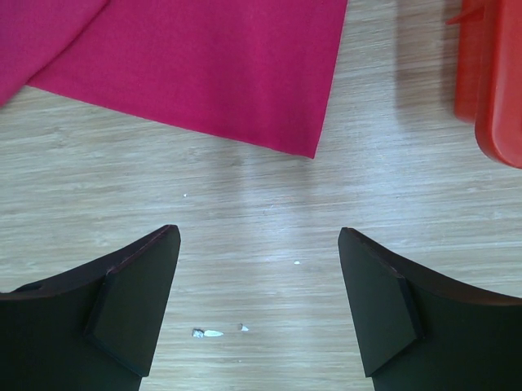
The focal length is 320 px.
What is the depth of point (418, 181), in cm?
22.5
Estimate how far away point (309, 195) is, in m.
0.237
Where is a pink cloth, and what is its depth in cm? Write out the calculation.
Position in the image: (238, 69)
Edge pixels: (23, 20), (331, 79)
Span in pixels = √((331 − 23)² + (79 − 20)²) = 314 px
Physical span ≈ 21.9 cm
Distance = focal length × physical span ÷ span in pixels = 320 × 21.9 ÷ 314 = 22.3 cm
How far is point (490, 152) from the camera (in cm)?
14.4
